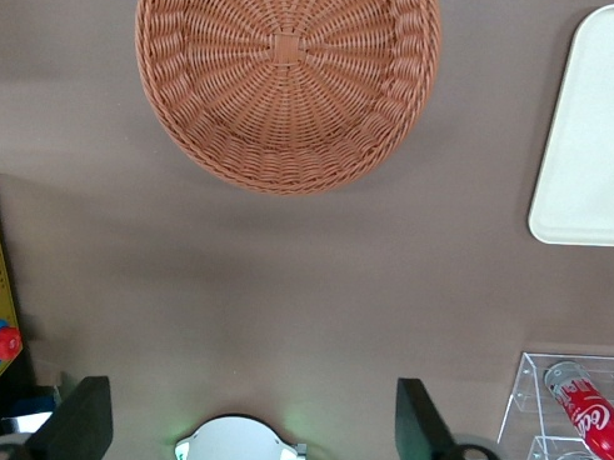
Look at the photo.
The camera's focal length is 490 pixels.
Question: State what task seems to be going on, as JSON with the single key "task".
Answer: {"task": "unclear; the gripper is over a tabletop with nothing held in view"}

Question: The spot at pixel <89, 308> or the spot at pixel <249, 91>: which one is farther away from the camera?
Answer: The spot at pixel <89, 308>.

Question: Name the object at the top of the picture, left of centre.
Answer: It is a round, brown woven wicker basket.

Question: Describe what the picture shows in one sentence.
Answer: A view down onto a grey-brown surface shows a round wicker basket, a white tray, a red Coca-Cola container in a clear bin, and dark gripper parts along the bottom edge.

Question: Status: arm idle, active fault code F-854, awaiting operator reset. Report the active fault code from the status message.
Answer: Fault code F-854

Question: Tell me how far into the scene the tray @ <609, 135> sits, measured from the camera. Give it in mm.
Answer: 549 millimetres.

Question: i need the depth for the spot at pixel <93, 104>
Give it in mm.
Answer: 539 millimetres.

